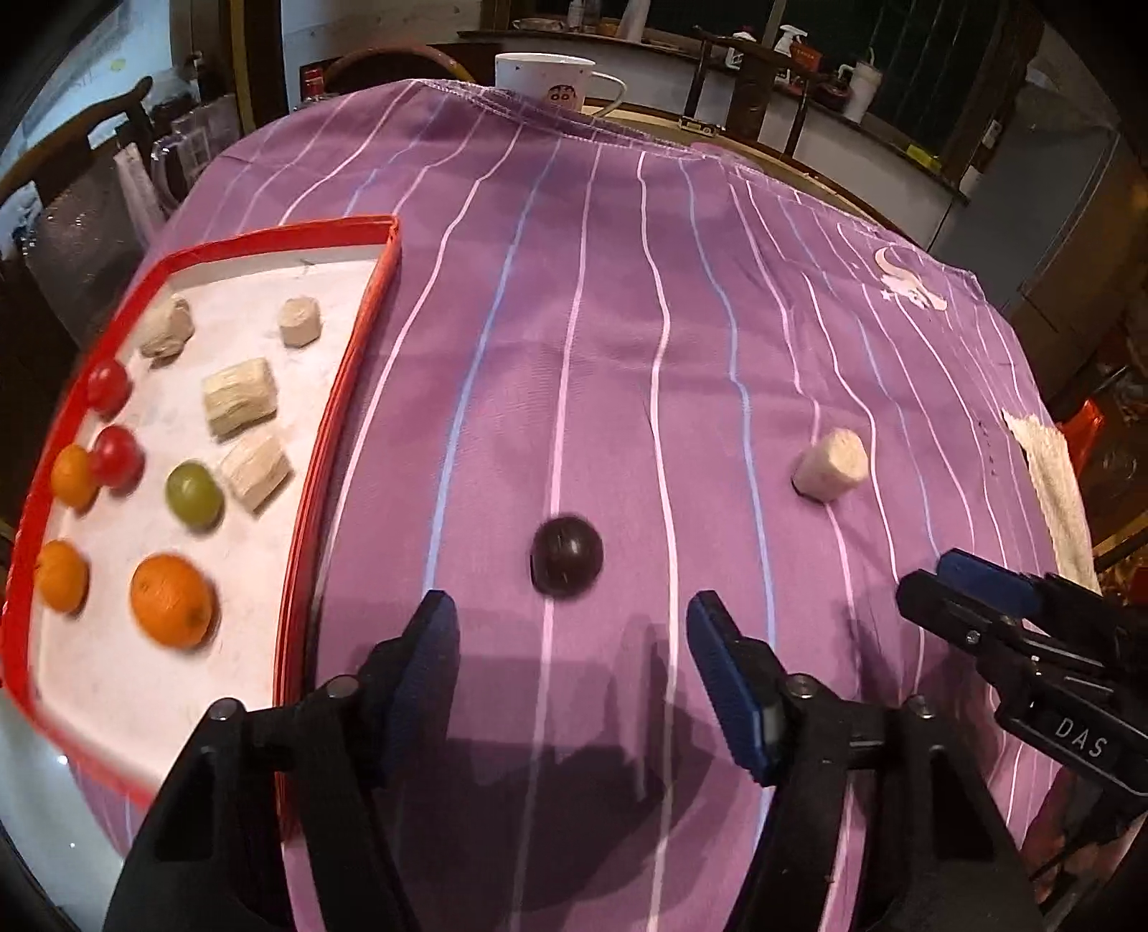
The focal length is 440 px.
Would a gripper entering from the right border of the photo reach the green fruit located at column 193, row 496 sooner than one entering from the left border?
No
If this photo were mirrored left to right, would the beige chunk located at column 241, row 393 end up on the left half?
No
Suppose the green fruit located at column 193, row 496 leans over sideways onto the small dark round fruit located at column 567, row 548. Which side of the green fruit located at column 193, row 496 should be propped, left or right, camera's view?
Right
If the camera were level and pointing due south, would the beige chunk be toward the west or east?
East
